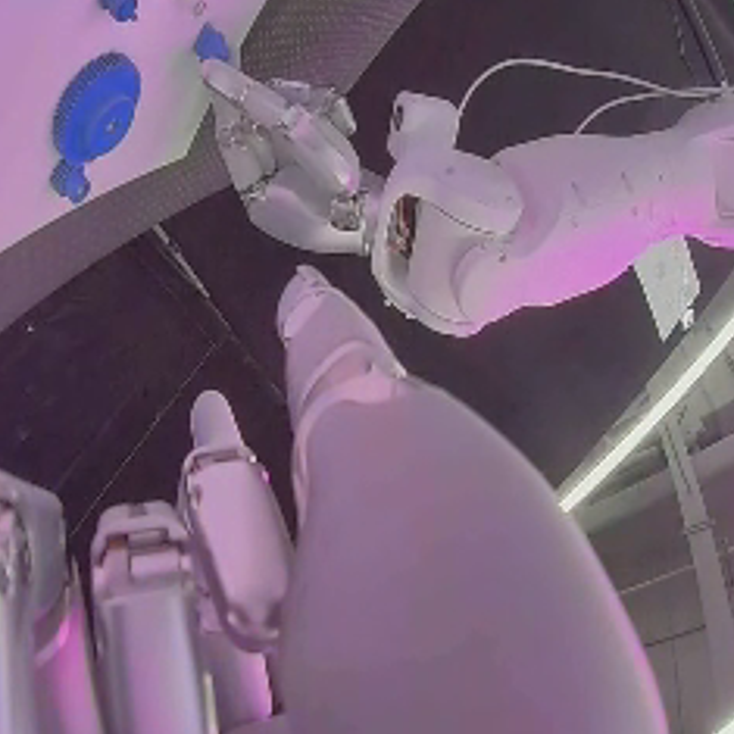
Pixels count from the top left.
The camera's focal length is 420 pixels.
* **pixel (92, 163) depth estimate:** 25.8 centimeters
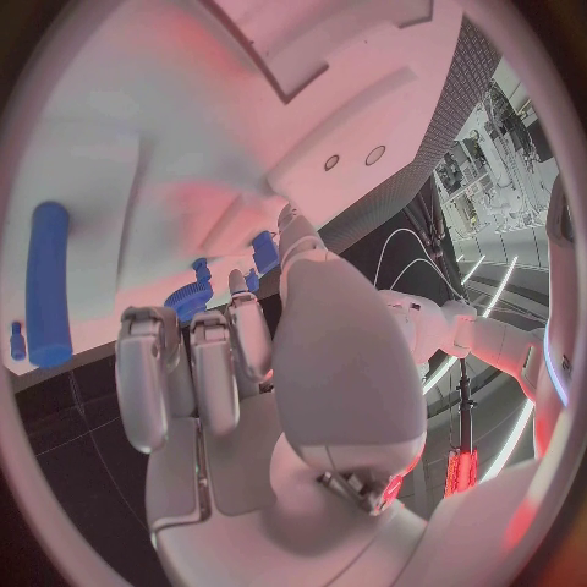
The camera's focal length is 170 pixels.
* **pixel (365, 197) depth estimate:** 22.9 centimeters
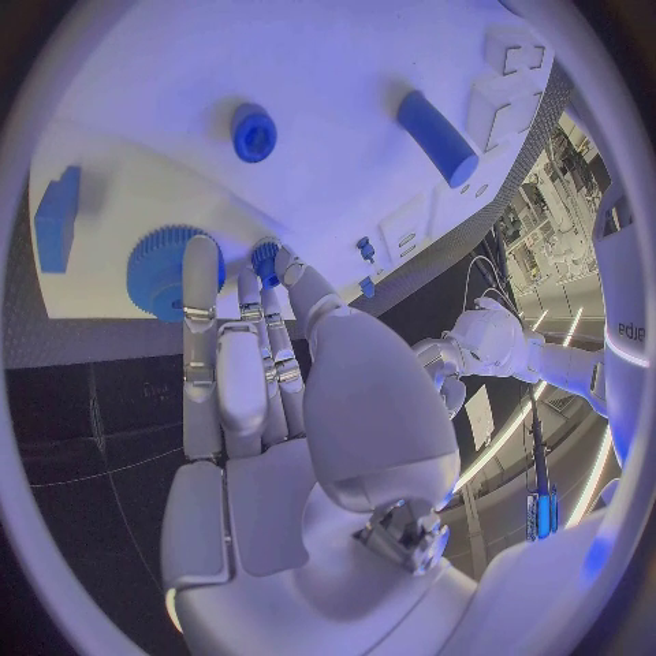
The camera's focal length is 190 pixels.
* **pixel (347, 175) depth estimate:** 9.1 centimeters
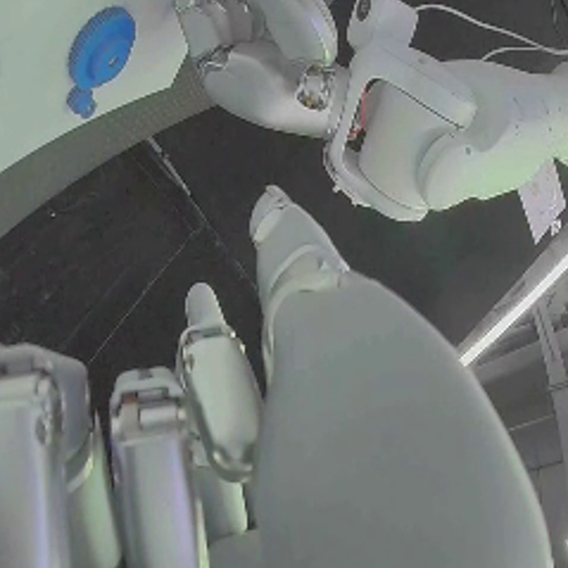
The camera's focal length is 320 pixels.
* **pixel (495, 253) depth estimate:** 106.2 centimeters
